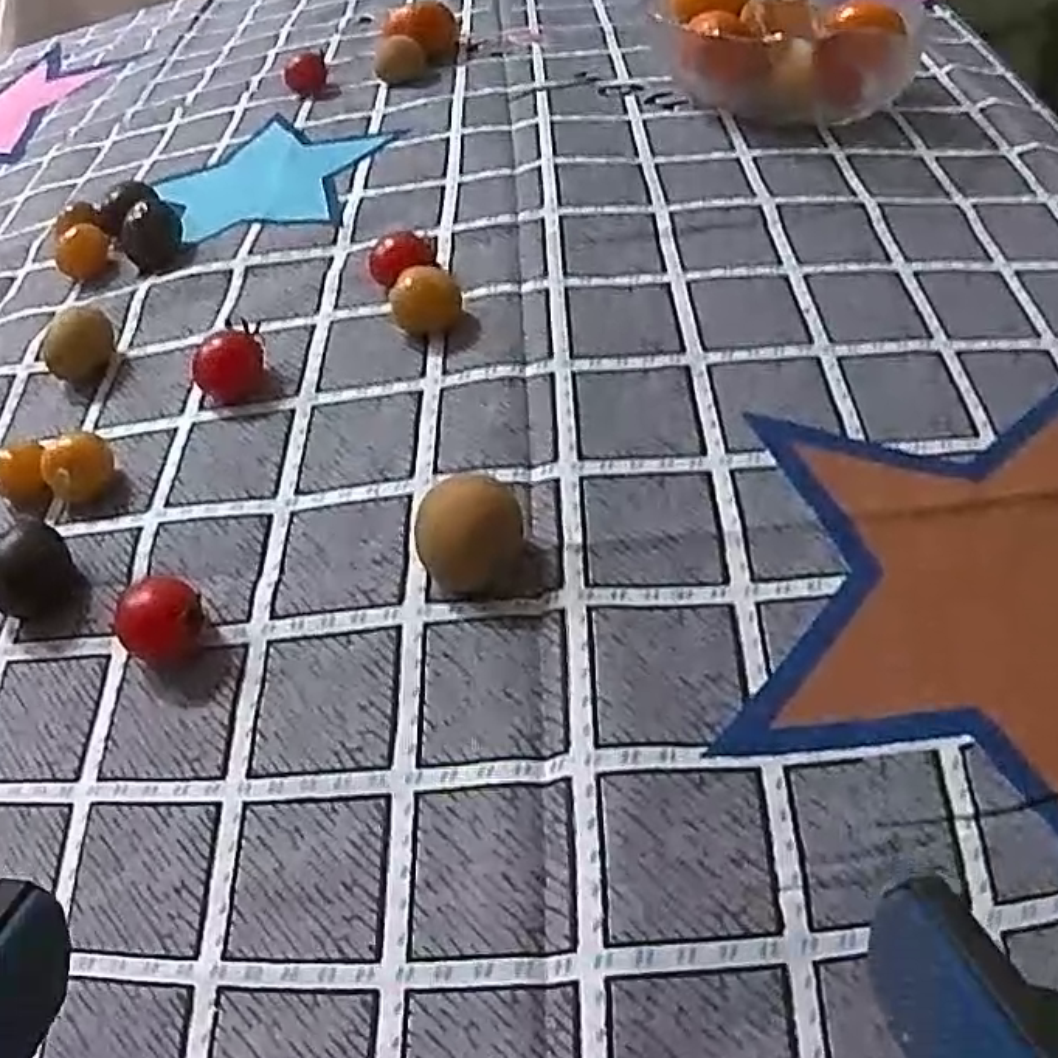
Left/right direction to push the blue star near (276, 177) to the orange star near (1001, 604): right.
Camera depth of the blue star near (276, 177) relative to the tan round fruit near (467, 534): farther.
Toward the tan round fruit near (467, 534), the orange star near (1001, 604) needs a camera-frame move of 13 cm to the left, 2 cm up and 2 cm forward.
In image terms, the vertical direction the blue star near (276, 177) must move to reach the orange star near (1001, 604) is down.
